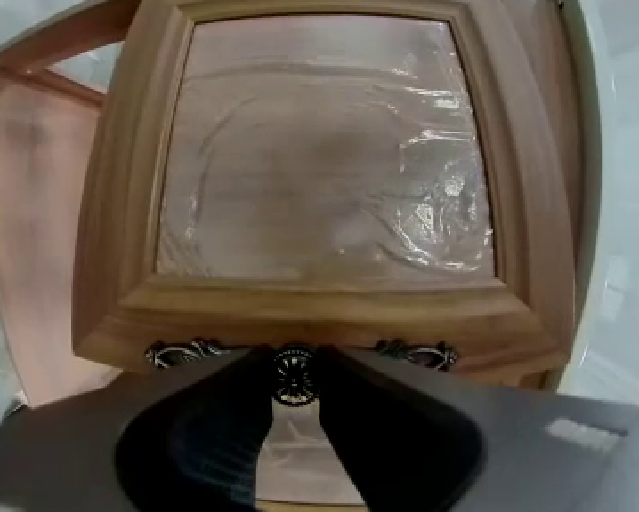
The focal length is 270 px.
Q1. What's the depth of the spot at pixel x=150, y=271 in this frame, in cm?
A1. Approx. 12.4 cm.

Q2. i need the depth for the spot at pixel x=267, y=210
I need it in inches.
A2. Approx. 5.1 in.

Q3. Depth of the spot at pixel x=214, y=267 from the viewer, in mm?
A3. Approx. 126 mm.

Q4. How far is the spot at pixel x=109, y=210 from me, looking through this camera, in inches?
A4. Approx. 4.8 in.

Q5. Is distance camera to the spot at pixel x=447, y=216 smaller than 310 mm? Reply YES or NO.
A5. YES.

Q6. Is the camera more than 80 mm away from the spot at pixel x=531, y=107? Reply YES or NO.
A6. YES.

